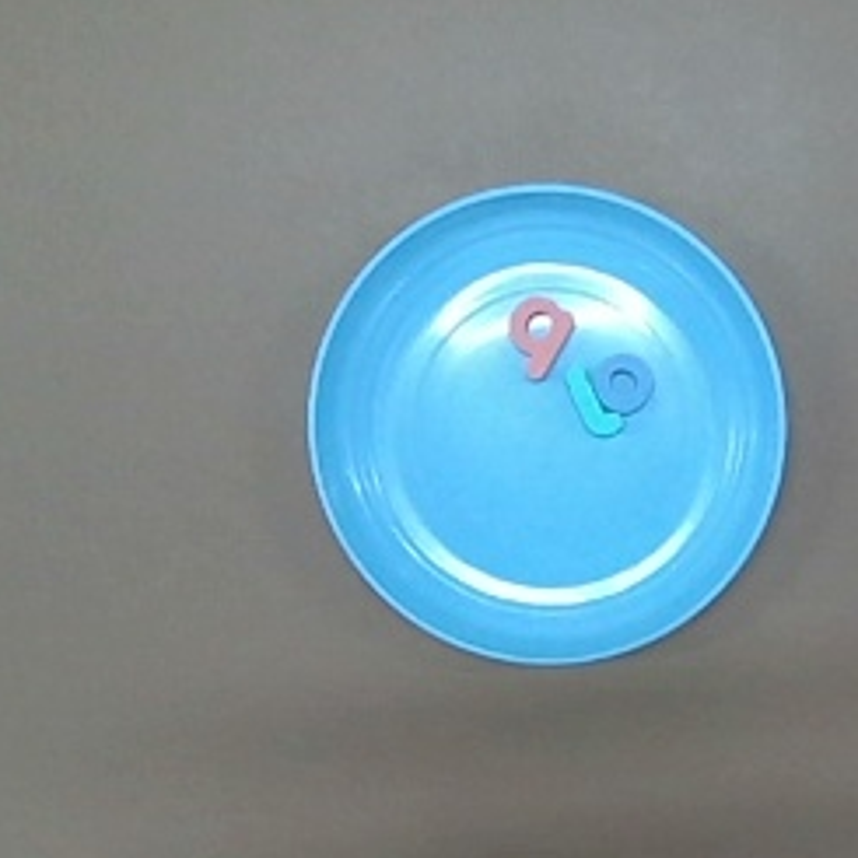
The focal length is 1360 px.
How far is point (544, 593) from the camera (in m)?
0.586
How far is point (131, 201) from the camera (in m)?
0.570
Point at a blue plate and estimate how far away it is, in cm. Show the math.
Location: (551, 404)
Edge pixels: (309, 425), (786, 425)
Apparent size = 786 - 309 = 477 px
True size ≈ 19.7 cm
Depth = focal length · true size / apparent size = 1360 · 19.7 / 477 = 56.2 cm
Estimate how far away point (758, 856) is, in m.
0.613
